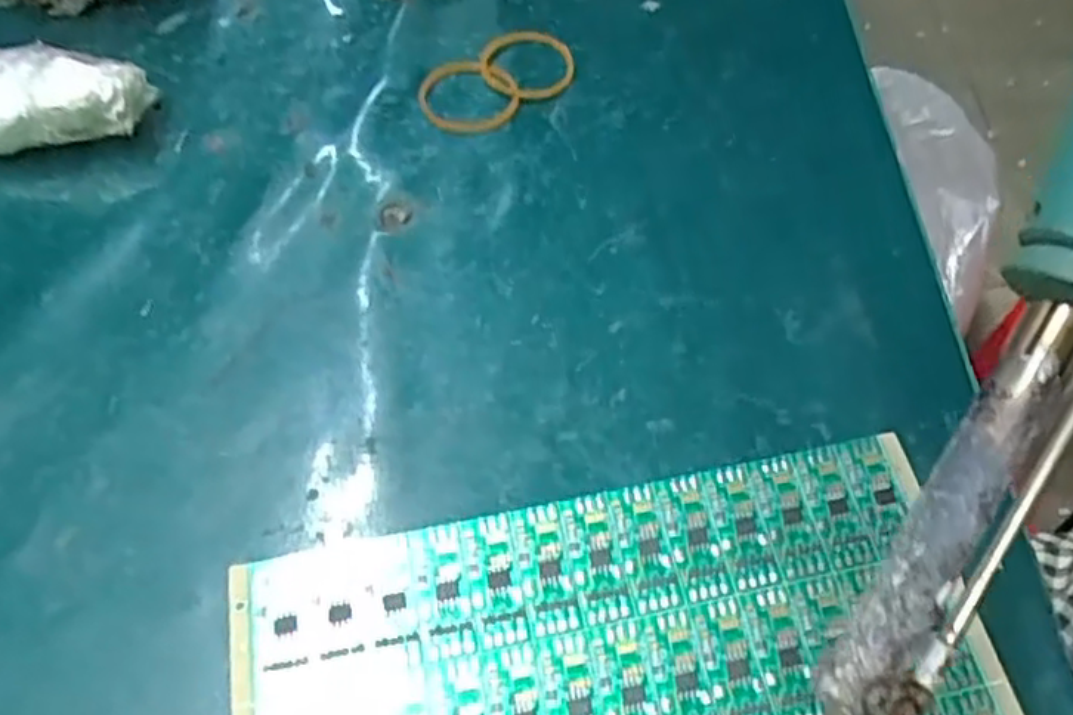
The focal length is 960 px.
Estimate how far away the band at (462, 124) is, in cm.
31.3
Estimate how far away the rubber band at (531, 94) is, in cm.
32.4
